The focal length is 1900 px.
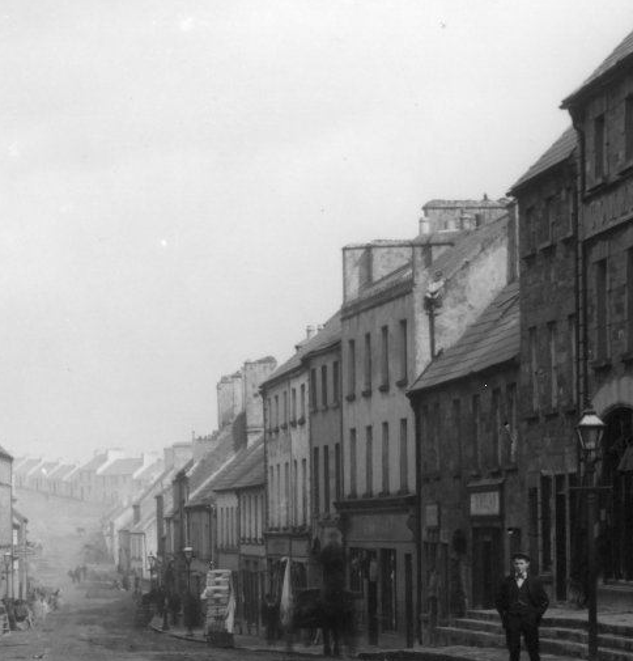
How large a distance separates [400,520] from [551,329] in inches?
578

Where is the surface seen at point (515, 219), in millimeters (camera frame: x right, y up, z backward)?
(5113, 2850, -48943)

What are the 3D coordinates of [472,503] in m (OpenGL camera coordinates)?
(3.56, -3.94, -43.44)

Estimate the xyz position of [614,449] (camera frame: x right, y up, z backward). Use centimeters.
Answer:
(517, -207, -3313)

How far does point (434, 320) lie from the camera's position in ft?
164

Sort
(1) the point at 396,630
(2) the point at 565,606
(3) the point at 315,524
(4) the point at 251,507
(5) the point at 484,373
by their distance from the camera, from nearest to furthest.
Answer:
(2) the point at 565,606 < (5) the point at 484,373 < (1) the point at 396,630 < (3) the point at 315,524 < (4) the point at 251,507

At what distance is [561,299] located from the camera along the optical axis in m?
36.7

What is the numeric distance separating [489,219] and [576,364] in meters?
19.3

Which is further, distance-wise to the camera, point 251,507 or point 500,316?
point 251,507

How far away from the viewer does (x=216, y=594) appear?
55540 mm

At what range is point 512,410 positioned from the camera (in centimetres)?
4082

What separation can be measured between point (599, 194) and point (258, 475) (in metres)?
44.6

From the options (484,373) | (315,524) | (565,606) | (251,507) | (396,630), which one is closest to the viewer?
(565,606)

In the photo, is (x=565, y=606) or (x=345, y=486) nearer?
(x=565, y=606)

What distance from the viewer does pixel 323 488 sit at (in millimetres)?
62357

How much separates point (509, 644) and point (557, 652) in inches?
221

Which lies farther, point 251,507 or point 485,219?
point 251,507

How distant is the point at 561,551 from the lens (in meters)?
36.5

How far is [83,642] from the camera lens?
5582 centimetres

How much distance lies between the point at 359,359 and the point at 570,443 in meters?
20.7

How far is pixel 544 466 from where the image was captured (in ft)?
124

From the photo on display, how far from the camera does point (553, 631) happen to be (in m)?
29.5

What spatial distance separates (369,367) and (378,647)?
493 inches
